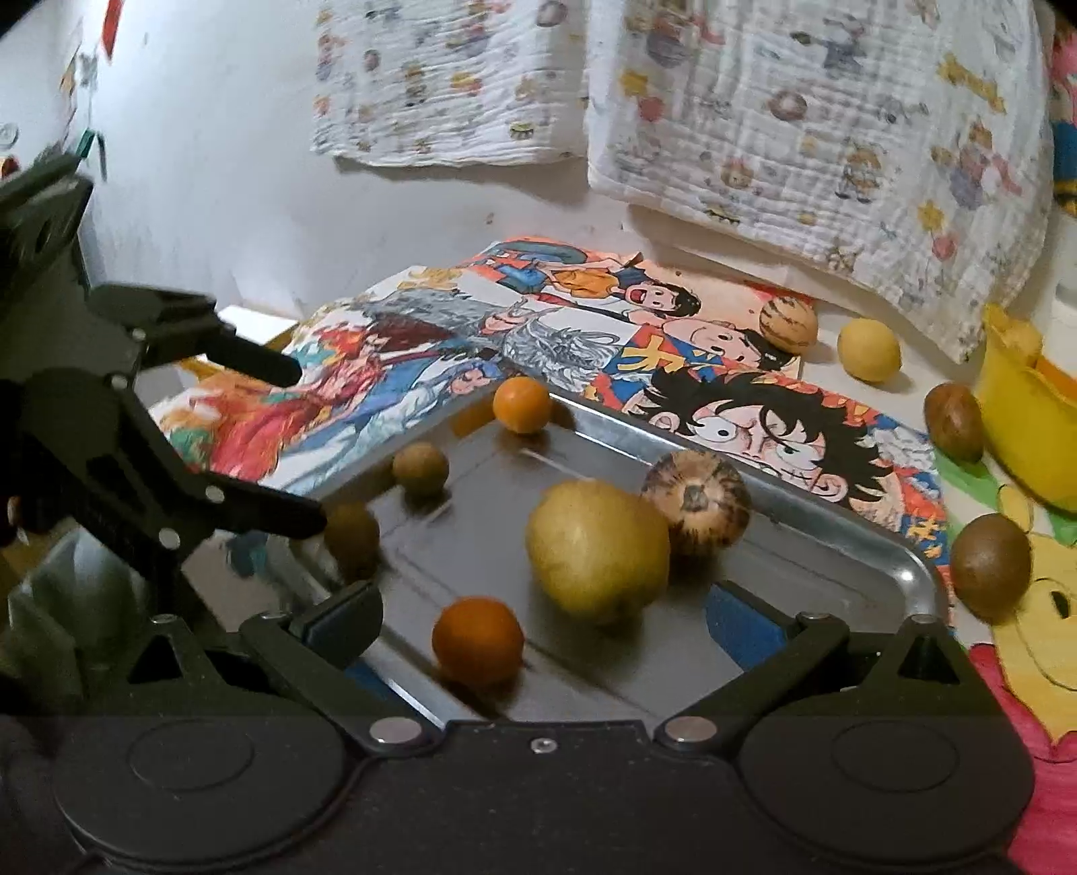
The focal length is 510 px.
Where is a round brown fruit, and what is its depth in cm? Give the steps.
Pixel: (705, 503)
Edge pixels: (673, 452), (724, 547)
Span in the image = √((724 - 673)² + (547 - 452)²) = 108 px
Actual span ≈ 4.8 cm
Depth = focal length × actual span / span in the image = 510 × 4.8 / 108 = 22.7 cm
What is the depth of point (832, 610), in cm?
20.6
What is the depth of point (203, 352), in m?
0.205
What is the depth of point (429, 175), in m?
0.618
